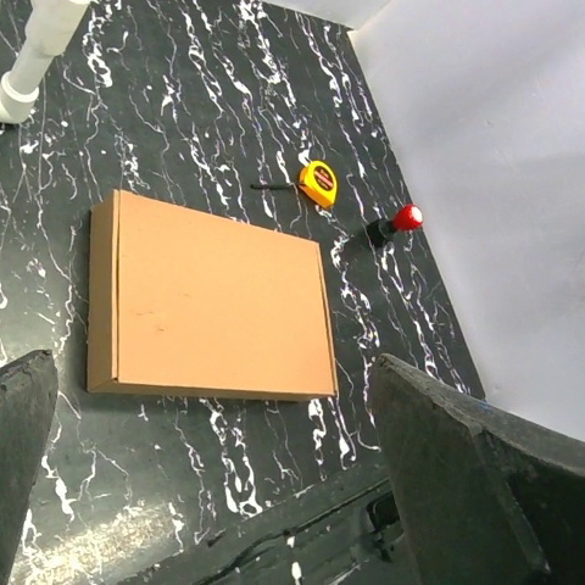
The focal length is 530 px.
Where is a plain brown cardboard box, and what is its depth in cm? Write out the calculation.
Position in the image: (209, 310)
Edges: (209, 396), (217, 217)
Apparent size = √((217 - 209)² + (396 - 217)²) = 179 px
Real size ≈ 18.4 cm
Distance from the camera = focal length · real size / apparent size = 530 · 18.4 / 179 = 54.5 cm
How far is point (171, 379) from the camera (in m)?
0.464
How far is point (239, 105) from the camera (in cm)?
72.7
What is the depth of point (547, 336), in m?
0.798
